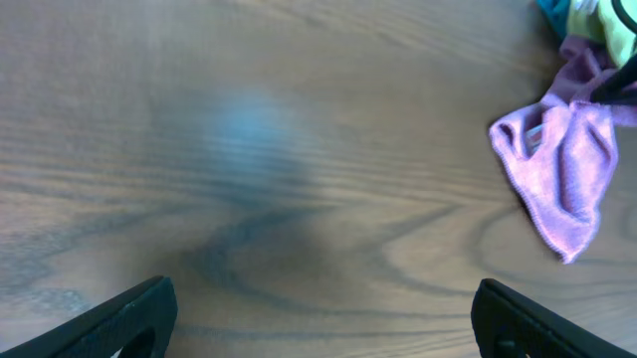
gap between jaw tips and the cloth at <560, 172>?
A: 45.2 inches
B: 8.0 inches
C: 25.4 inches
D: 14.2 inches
D
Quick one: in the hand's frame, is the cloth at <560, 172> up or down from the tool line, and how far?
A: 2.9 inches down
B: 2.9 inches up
A
